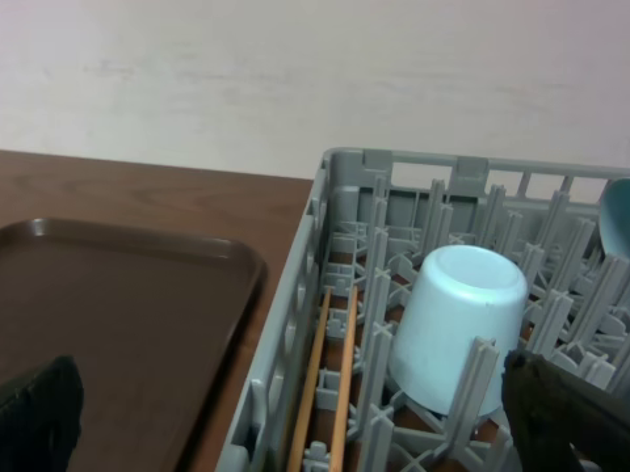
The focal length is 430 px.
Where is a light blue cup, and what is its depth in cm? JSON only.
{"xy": [465, 306], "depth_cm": 22.7}
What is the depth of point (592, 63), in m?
0.484
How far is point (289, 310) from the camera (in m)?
0.233
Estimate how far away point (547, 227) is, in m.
0.416
